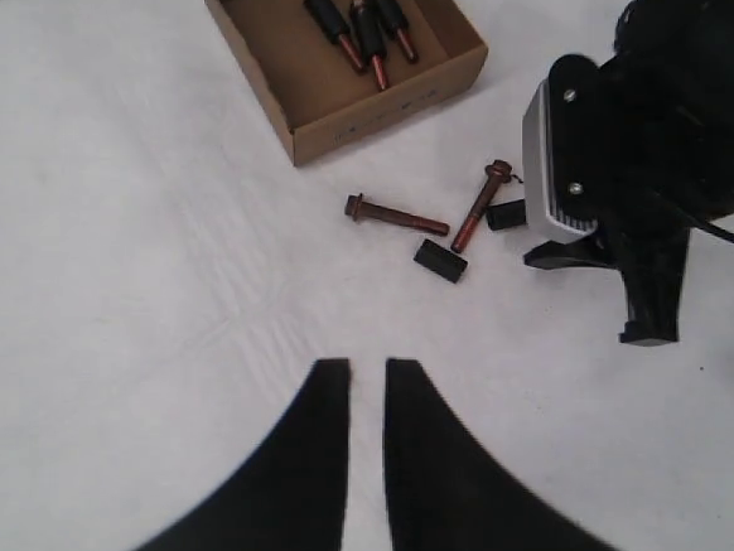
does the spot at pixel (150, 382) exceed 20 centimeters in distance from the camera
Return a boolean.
True
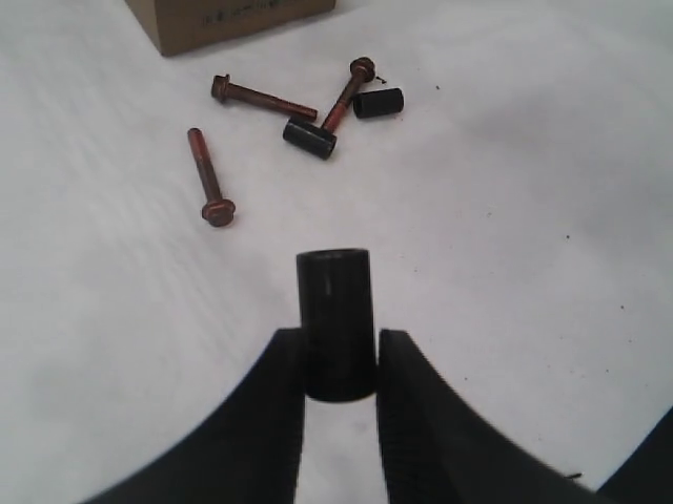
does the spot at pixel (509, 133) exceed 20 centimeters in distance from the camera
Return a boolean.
True
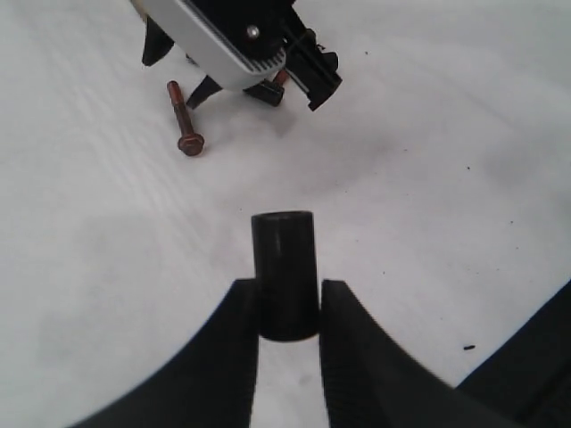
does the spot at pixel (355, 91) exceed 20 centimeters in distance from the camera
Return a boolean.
True
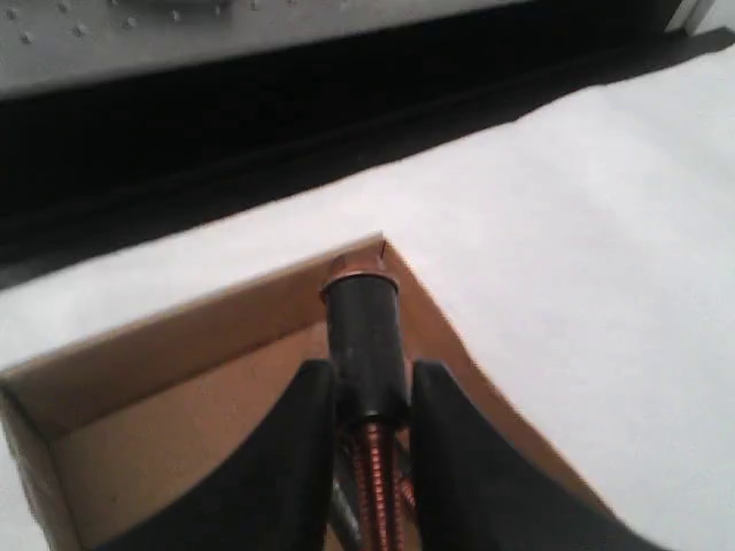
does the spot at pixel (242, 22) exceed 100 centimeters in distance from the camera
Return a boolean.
False
